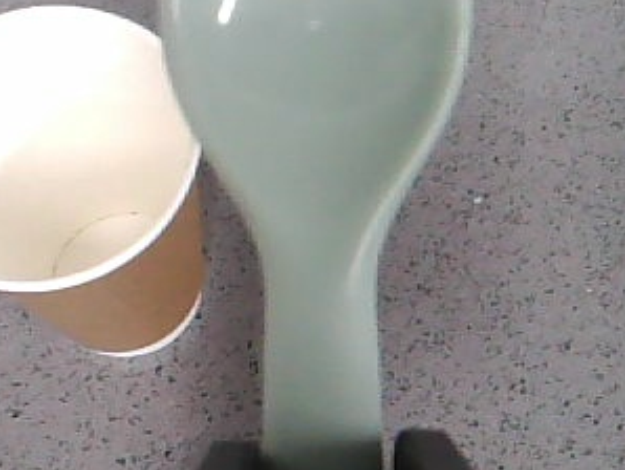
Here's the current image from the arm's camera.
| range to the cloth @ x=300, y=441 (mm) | no cloth in this image |
